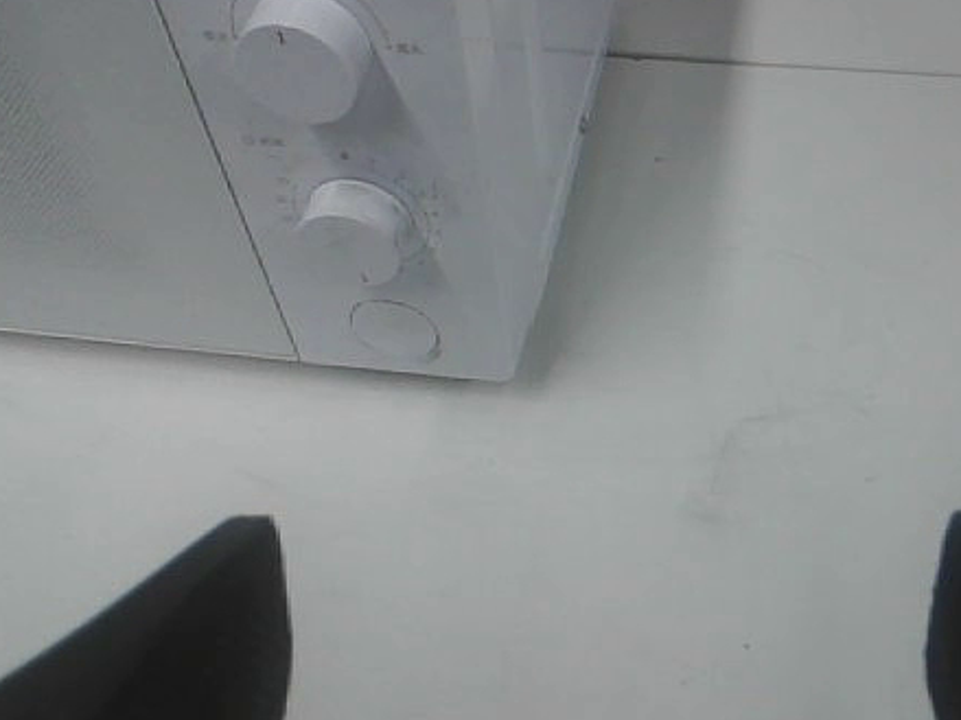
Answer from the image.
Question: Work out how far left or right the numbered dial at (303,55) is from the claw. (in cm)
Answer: Left: 8.1 cm

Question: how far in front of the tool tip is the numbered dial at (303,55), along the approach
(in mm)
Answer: 218 mm

